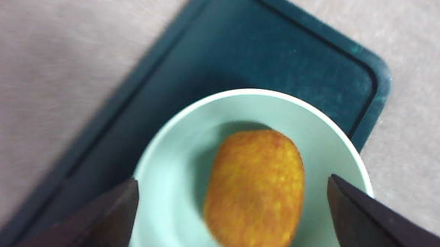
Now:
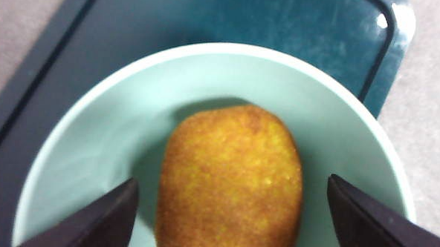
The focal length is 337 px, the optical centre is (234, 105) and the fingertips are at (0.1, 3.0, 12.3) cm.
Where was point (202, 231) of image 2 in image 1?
[238, 207]
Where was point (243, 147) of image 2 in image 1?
[268, 156]
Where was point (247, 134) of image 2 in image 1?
[271, 148]
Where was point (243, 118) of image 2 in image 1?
[269, 137]
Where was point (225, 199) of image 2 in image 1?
[254, 187]
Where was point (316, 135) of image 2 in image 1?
[316, 154]
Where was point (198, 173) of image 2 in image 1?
[238, 169]
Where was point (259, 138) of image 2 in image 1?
[278, 151]
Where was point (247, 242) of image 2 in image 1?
[266, 216]
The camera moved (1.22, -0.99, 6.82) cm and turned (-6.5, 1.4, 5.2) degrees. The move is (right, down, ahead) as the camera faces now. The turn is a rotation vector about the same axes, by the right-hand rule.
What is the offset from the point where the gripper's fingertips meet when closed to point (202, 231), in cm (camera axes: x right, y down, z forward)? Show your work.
Match in image 1: (238, 207)
Lens distortion: small
Without the rotation = (238, 207) rotated by (6.5, -1.4, -5.2) degrees = (237, 166)
Parallax in y = 166 − 231 = -65 px
Pixels from centre = 166 − 105 = 61 px
Depth = (focal length × move down − pixels from centre × move ahead) ÷ parallax = (337 × (-0.99) − 61 × 6.82) ÷ (-65) = (-333.63 − 416.02) ÷ (-65) = -749.65 ÷ (-65) = 11.5 cm
Right of the camera = (x − centre x) × depth ÷ focal length = (202 − 234) × 11.5 ÷ 337 = -1.1 cm
Down from the camera = (y − centre y) × depth ÷ focal length = (231 − 105) × 11.5 ÷ 337 = 4.3 cm
From the fingertips = (right, down, depth) − fingertips = (-1.1, 4.3, 11.5) − (0.1, 3.0, 12.3) = (-1.2, 1.3, -0.8) cm
Would closing now pinch that exact spot? yes
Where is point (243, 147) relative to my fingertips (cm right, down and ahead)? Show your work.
Match in image 1: (268, 156)
Lens distortion: small
Without the rotation = (268, 156) rotated by (6.5, -1.4, -5.2) degrees = (262, 115)
Parallax in y = 115 − 147 = -32 px
Pixels from centre = 115 − 105 = 10 px
Depth = (focal length × move down − pixels from centre × move ahead) ÷ parallax = (337 × (-0.99) − 10 × 6.82) ÷ (-32) = (-333.63 − 68.2) ÷ (-32) = -401.83 ÷ (-32) = 12.6 cm
Right of the camera = (x − centre x) × depth ÷ focal length = (243 − 234) × 12.6 ÷ 337 = 0.3 cm
Down from the camera = (y − centre y) × depth ÷ focal length = (147 − 105) × 12.6 ÷ 337 = 1.6 cm
From the fingertips = (right, down, depth) − fingertips = (0.3, 1.6, 12.6) − (0.1, 3.0, 12.3) = (0.2, -1.4, 0.3) cm
Would closing now pinch that exact spot? maybe
